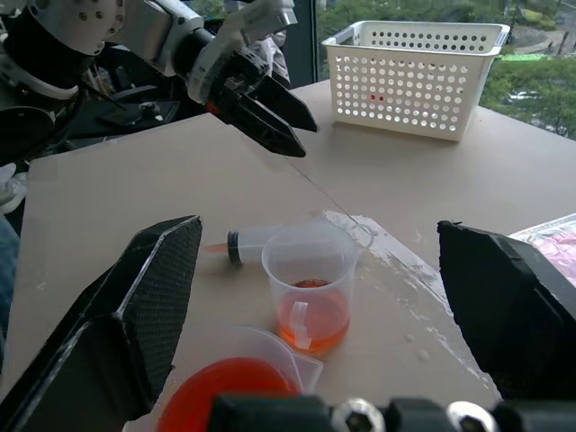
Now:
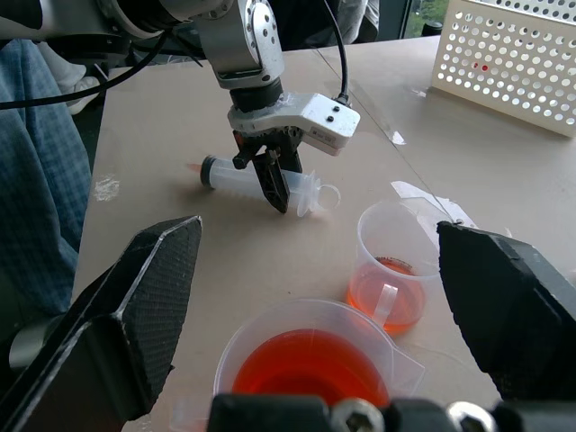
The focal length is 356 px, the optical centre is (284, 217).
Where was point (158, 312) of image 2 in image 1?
on the gripper
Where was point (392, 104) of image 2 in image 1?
hidden
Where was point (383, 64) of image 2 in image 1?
hidden
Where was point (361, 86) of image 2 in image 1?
hidden
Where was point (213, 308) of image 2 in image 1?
hidden
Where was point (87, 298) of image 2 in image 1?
on the gripper
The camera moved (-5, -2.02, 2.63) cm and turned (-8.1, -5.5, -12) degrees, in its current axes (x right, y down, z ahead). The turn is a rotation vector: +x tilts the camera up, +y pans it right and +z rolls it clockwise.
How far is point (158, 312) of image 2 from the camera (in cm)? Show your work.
Match in image 1: it moves with the camera, so can't triangulate
Depth ≈ 7.2 cm
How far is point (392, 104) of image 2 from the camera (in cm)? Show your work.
Match in image 1: hidden, so can't triangulate
Depth ≈ 53.2 cm
